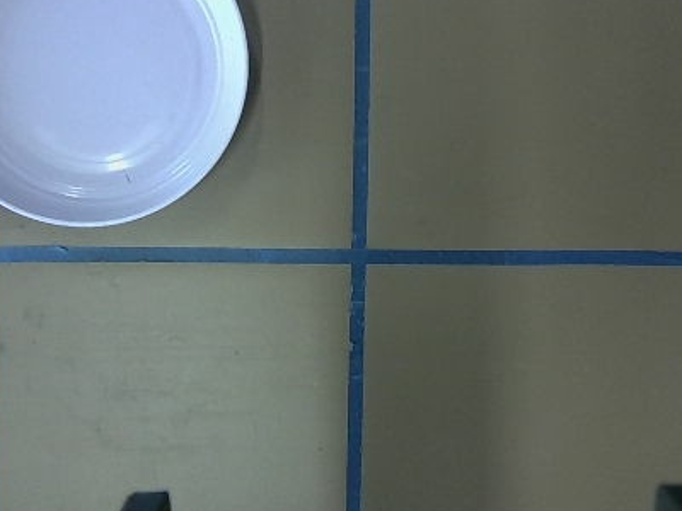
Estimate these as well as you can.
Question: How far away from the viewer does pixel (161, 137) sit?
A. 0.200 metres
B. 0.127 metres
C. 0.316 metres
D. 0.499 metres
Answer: D

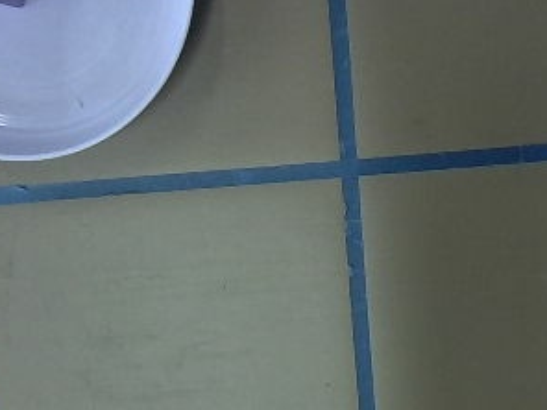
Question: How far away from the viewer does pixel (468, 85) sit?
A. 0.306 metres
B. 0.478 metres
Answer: B

